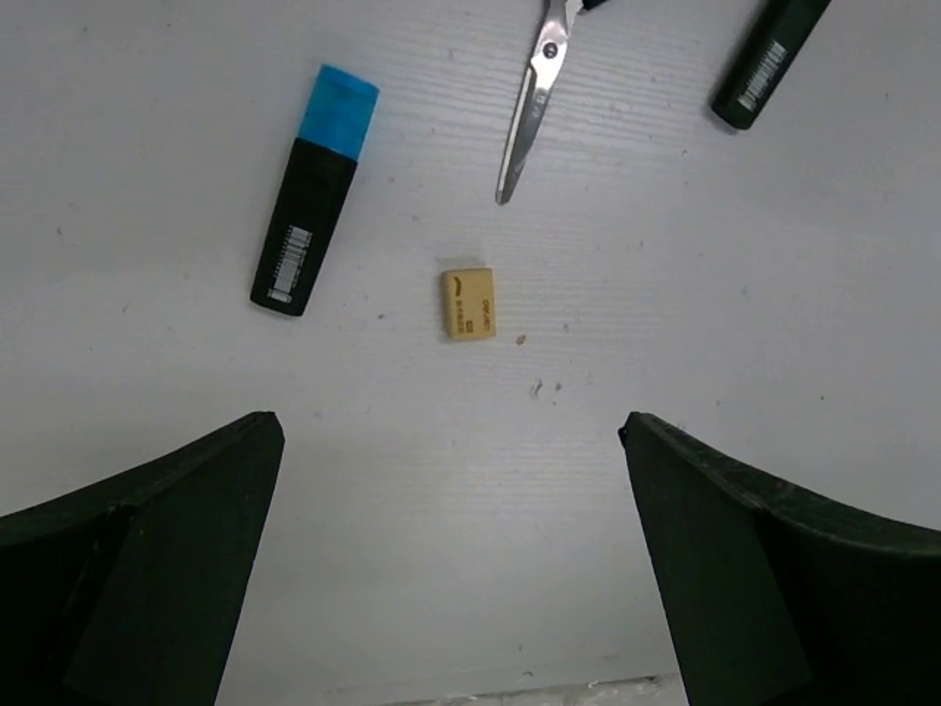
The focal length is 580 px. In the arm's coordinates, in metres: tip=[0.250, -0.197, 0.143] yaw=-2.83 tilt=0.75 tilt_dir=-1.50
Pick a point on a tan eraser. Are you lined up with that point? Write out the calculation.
Tan eraser: at (468, 287)
Going straight down, the gripper lands at: (400, 351)
Offset right in the image ~ 0.031 m
Offset up in the image ~ 0.030 m
Image right, in the arm's axes = (cos(yaw), sin(yaw)) = (cos(-2.83), sin(-2.83)) = (-0.952, -0.307)
Image up, in the arm's axes = (-sin(yaw), cos(yaw)) = (0.307, -0.952)
Move = offset right * image right + offset up * image up = 0.031 * (-0.952, -0.307) + 0.030 * (0.307, -0.952) = (-0.020, -0.038) m
New position = tip + move = (0.250, -0.197) + (-0.020, -0.038) = (0.230, -0.235) m
Length of the move = sqrt((-0.020)**2 + (-0.038)**2) = 0.043 m
Lined up (within 0.02 m)? 0.043 >= 0.02, so no
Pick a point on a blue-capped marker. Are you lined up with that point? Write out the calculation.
Blue-capped marker: at (328, 146)
Going straight down, the gripper lands at: (400, 351)
Offset right in the image ~ -0.030 m
Offset up in the image ~ 0.090 m
Image right, in the arm's axes = (cos(yaw), sin(yaw)) = (cos(-2.83), sin(-2.83)) = (-0.952, -0.307)
Image up, in the arm's axes = (-sin(yaw), cos(yaw)) = (0.307, -0.952)
Move = offset right * image right + offset up * image up = -0.030 * (-0.952, -0.307) + 0.090 * (0.307, -0.952) = (0.056, -0.076) m
New position = tip + move = (0.250, -0.197) + (0.056, -0.076) = (0.306, -0.273) m
Length of the move = sqrt(0.056**2 + (-0.076)**2) = 0.094 m
Lined up (within 0.02 m)? 0.094 >= 0.02, so no
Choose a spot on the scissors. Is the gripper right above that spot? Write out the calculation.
Scissors: at (547, 59)
Going straight down, the gripper lands at: (400, 351)
Offset right in the image ~ 0.069 m
Offset up in the image ~ 0.134 m
Image right, in the arm's axes = (cos(yaw), sin(yaw)) = (cos(-2.83), sin(-2.83)) = (-0.952, -0.307)
Image up, in the arm's axes = (-sin(yaw), cos(yaw)) = (0.307, -0.952)
Move = offset right * image right + offset up * image up = 0.069 * (-0.952, -0.307) + 0.134 * (0.307, -0.952) = (-0.025, -0.149) m
New position = tip + move = (0.250, -0.197) + (-0.025, -0.149) = (0.225, -0.346) m
Length of the move = sqrt((-0.025)**2 + (-0.149)**2) = 0.151 m
Lined up (within 0.02 m)? 0.151 >= 0.02, so no
